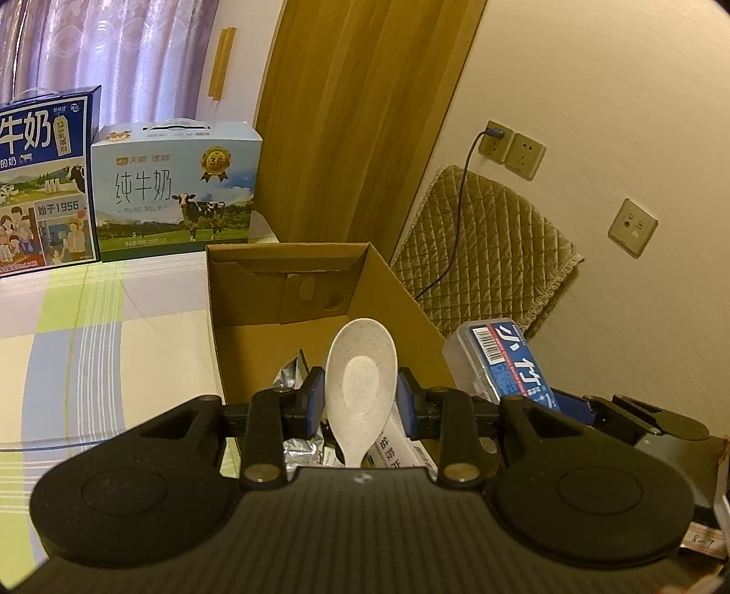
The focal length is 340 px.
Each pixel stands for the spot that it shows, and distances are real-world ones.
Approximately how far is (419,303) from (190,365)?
63.2cm

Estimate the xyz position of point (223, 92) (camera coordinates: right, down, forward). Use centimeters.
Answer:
(-38.6, -55.1, 76.4)

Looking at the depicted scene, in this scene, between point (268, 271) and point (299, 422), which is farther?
point (268, 271)

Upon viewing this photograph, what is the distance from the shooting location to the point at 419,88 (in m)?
0.718

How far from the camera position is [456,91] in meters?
0.773

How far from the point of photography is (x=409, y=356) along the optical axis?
1.256 feet

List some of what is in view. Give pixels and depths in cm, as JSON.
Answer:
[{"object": "open box", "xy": [292, 293], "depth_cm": 43.9}, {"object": "spoon", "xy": [361, 389], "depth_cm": 15.2}]

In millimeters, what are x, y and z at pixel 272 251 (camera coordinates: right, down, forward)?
(-106, -47, 386)

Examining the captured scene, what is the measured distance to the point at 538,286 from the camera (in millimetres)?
627

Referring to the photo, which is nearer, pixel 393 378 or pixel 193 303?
pixel 393 378

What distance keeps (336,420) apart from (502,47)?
2.932 ft

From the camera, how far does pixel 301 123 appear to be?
630mm

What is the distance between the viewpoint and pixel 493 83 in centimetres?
68.2

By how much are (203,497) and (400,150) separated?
87.8 cm

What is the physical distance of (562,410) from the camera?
0.187m

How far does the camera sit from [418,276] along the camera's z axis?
0.884 metres

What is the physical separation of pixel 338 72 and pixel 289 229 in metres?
0.380

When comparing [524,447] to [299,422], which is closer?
[524,447]
